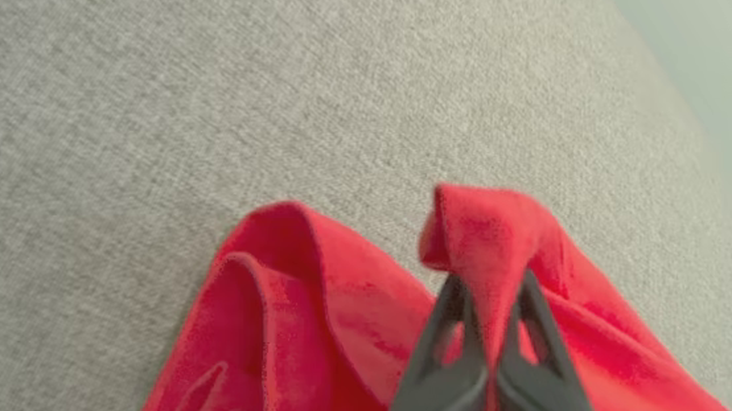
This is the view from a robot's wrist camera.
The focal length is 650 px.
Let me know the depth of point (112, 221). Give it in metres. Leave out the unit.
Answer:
0.135
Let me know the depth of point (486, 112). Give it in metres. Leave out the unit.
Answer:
0.225
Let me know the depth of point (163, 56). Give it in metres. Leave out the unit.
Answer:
0.152
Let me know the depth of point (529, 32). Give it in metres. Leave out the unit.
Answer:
0.269
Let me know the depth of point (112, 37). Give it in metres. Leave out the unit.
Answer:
0.146
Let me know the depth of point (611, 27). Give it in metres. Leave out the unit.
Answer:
0.363
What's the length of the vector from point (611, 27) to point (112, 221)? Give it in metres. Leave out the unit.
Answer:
0.316
